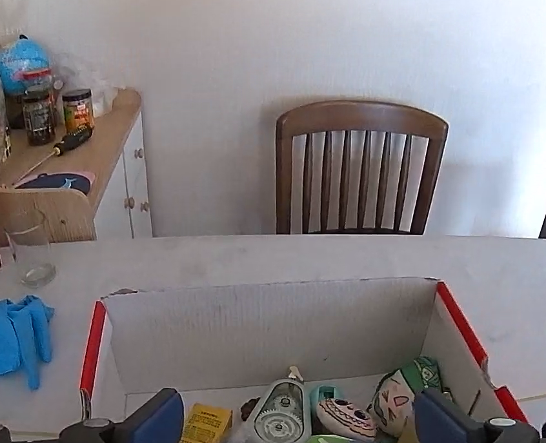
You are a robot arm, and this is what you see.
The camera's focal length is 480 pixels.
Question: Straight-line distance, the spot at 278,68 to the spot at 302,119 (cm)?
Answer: 15.5

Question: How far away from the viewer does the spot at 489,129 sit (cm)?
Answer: 131.8

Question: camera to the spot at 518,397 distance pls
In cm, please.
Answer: 40.1

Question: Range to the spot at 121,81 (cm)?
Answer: 113.2

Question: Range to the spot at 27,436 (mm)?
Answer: 350

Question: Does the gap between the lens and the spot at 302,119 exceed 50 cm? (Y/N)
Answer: Y

